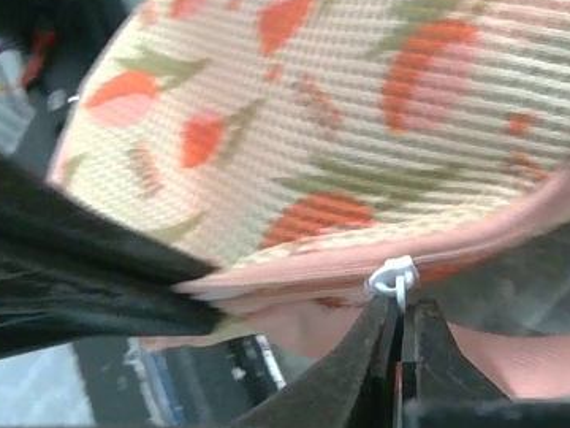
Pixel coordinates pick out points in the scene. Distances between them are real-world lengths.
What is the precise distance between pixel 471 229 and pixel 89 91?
0.524 ft

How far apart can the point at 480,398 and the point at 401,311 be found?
0.148 feet

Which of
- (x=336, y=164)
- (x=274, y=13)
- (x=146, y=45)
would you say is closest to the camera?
(x=336, y=164)

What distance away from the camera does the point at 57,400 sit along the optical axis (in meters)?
0.37

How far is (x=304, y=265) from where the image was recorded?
0.15m

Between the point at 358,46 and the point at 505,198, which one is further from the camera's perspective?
the point at 358,46

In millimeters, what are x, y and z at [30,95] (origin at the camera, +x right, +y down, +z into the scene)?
(-135, -64, 414)

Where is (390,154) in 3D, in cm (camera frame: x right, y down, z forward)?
(2.4, -1.3, 15.3)

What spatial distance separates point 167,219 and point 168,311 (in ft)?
0.16

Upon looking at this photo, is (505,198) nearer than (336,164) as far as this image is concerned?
Yes

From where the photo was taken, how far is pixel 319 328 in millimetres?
167

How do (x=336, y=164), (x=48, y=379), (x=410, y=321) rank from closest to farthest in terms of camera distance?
(x=410, y=321) < (x=336, y=164) < (x=48, y=379)

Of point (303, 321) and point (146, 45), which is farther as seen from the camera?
point (146, 45)

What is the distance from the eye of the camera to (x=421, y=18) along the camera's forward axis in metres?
0.15

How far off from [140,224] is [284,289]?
0.07m

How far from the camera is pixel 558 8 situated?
0.13 meters

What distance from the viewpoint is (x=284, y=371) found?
250 mm

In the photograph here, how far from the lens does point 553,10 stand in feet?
0.41

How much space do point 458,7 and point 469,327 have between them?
0.09 meters

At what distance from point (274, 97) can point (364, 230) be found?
49 mm

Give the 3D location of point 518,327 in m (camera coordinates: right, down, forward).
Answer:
(0.064, 0.031, 0.180)

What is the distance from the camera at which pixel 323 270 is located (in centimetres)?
14.8

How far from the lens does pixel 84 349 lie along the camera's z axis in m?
0.35
